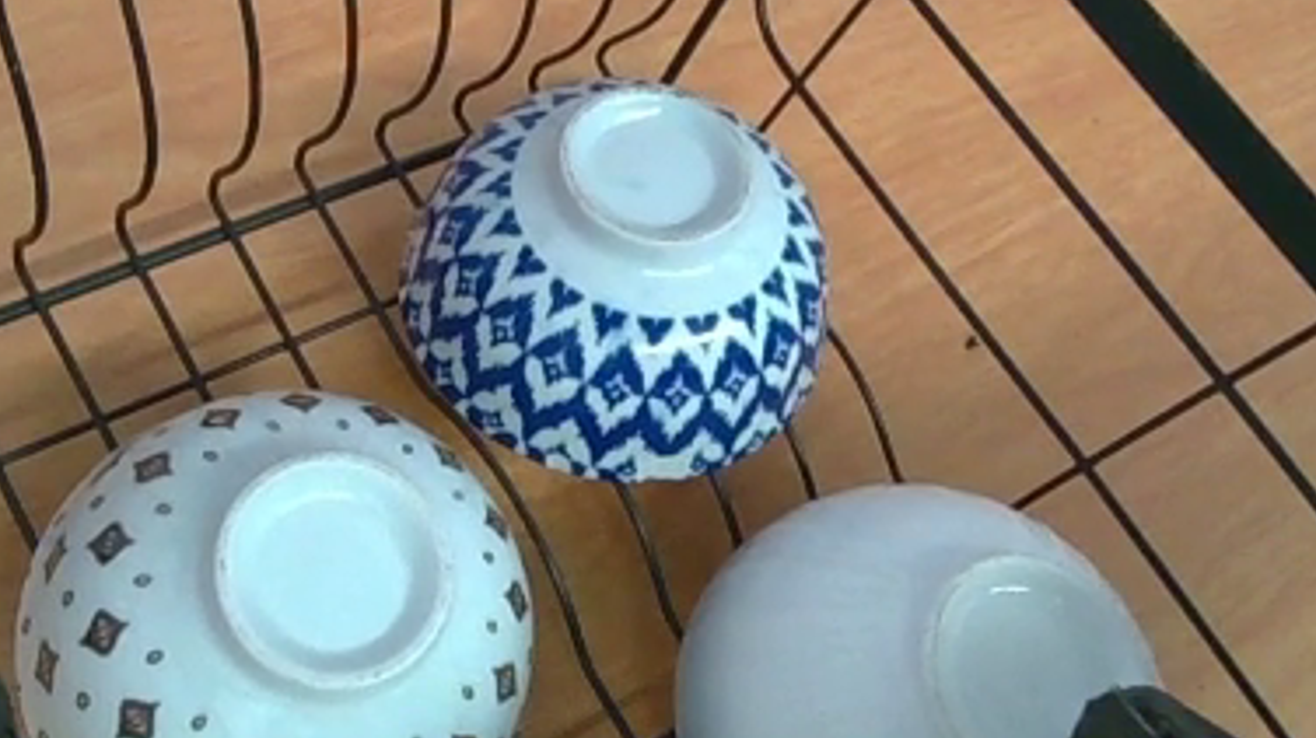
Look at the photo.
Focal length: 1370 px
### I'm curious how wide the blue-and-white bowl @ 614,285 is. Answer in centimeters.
roughly 11 cm

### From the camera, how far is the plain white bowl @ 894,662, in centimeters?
roughly 30 cm

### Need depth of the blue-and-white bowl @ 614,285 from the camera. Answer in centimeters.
roughly 32 cm

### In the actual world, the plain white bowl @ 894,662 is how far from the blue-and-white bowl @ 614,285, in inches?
roughly 4 in

